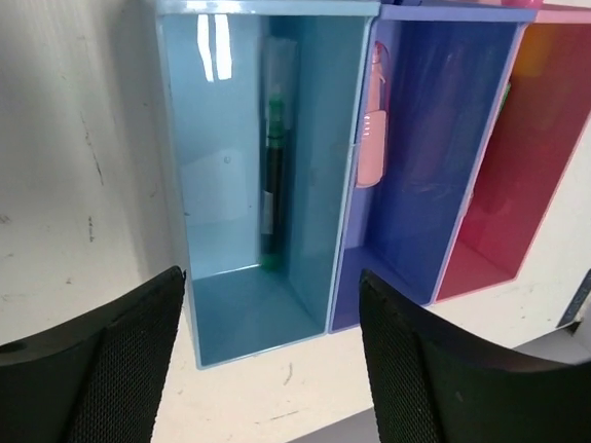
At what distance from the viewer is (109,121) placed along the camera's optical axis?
192 mm

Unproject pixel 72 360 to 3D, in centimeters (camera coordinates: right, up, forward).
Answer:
(-4.0, -2.5, 7.0)

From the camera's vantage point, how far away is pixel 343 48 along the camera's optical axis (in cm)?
15.6

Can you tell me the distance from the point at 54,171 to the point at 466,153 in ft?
0.671

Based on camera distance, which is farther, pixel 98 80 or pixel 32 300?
pixel 32 300

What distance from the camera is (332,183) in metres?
0.184

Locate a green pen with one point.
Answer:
[273, 173]

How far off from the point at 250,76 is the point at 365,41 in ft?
0.254

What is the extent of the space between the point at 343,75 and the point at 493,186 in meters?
0.173

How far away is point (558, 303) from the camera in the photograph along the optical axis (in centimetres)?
51.8

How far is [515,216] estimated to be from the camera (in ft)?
0.886

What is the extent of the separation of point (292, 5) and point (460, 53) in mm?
109

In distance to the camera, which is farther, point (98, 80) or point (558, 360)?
point (558, 360)

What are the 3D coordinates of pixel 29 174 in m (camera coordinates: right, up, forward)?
(-0.128, 0.023, 0.189)

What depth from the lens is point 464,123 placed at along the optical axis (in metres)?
0.203

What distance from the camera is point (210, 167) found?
22.2 cm

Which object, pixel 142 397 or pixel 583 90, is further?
pixel 583 90

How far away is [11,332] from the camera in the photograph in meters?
0.229

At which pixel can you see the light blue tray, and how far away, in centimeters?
[204, 163], 21.9 centimeters

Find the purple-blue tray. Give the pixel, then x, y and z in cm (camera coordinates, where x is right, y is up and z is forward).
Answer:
[429,183], at (7.7, 2.2, 23.4)
